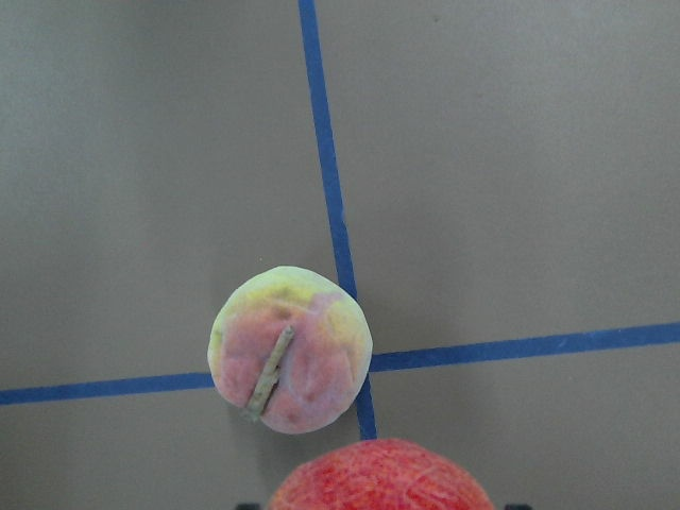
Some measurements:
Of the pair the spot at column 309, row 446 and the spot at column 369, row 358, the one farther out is the spot at column 309, row 446.
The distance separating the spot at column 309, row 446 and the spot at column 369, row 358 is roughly 82 mm.
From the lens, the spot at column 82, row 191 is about 330 mm away.
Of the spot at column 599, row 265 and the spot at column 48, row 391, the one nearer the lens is the spot at column 599, row 265.
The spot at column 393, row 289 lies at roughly 277 mm from the camera.
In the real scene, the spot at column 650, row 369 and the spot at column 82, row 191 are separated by 355 mm, point to point.
